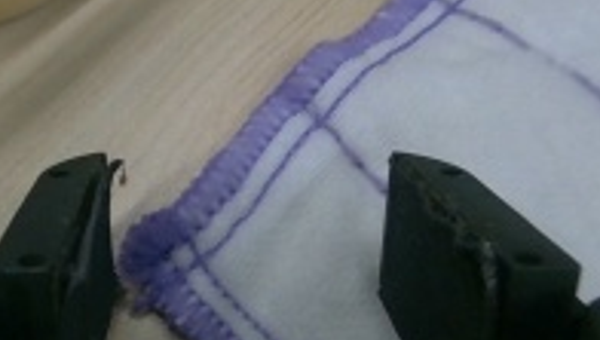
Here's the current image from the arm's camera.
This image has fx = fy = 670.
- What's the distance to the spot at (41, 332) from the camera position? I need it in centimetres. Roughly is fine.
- 7 centimetres
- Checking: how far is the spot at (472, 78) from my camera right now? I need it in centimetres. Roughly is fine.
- 14 centimetres
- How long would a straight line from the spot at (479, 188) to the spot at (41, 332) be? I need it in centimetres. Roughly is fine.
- 6 centimetres
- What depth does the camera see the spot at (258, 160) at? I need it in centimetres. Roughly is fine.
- 12 centimetres
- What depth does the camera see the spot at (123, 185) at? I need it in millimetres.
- 117 millimetres
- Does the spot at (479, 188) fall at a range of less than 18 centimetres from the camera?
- Yes
